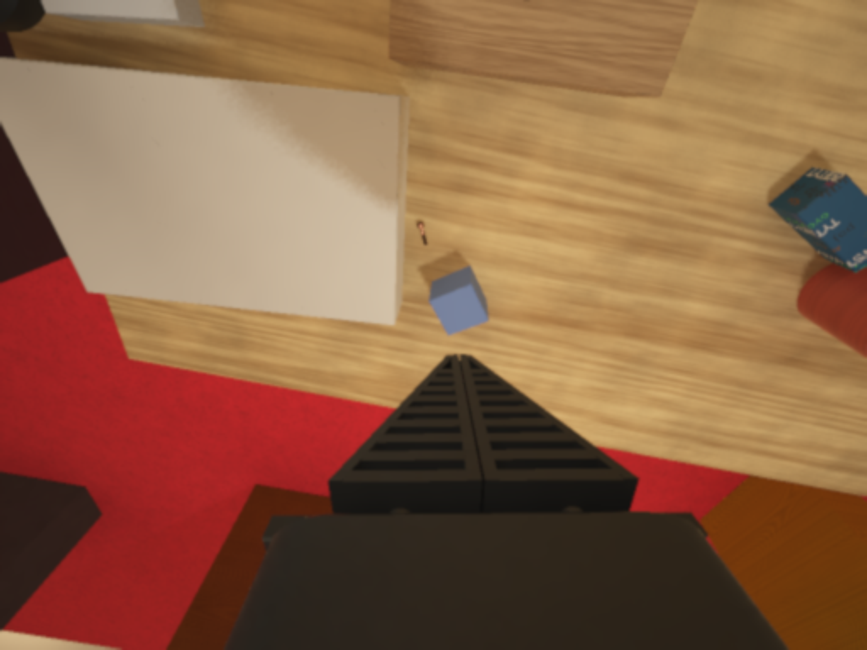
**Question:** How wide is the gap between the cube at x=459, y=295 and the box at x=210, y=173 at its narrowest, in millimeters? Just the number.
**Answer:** 24

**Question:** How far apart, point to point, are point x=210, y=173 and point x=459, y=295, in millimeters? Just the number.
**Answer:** 177

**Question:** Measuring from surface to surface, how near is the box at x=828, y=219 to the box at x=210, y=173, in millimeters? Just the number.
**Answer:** 246

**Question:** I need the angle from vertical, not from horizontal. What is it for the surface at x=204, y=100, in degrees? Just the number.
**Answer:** 90

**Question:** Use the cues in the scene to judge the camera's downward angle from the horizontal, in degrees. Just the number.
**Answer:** 57

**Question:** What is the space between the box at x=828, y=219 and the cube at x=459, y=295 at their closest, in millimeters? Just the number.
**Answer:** 199

